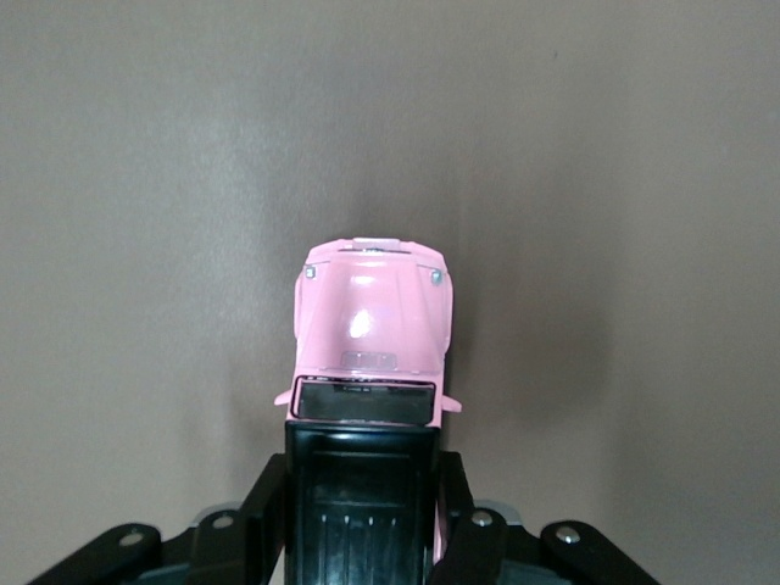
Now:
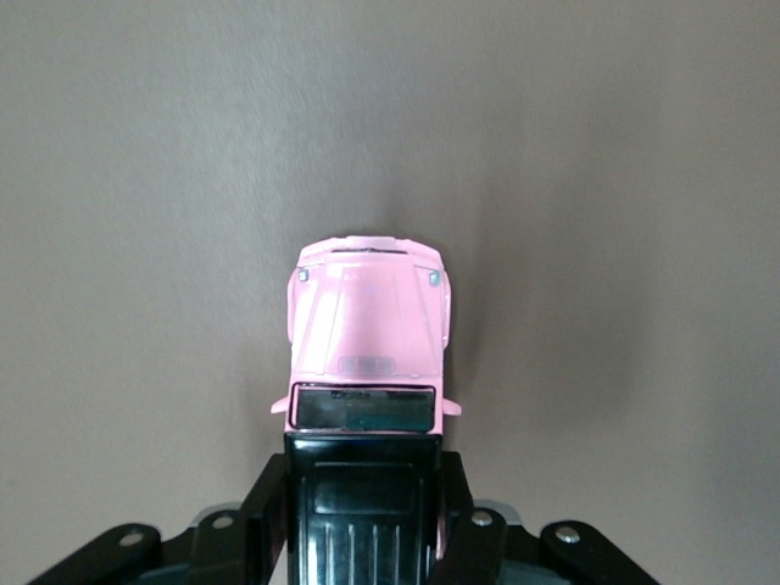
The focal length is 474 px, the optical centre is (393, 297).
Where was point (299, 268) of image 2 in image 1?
moved
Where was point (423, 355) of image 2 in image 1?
moved
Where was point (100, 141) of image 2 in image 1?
out of view
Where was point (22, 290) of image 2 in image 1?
out of view
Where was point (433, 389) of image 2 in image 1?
moved
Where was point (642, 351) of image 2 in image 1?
out of view
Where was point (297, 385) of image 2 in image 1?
moved
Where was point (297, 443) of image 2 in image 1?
moved
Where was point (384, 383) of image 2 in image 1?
moved
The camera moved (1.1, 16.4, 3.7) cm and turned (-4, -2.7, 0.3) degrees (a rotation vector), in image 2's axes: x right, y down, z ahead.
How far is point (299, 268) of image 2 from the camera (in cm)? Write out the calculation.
Match in image 1: it moved, so can't triangulate
Depth ≈ 14.4 cm
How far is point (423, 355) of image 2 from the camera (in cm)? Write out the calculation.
Match in image 1: it moved, so can't triangulate
Depth ≈ 13.5 cm
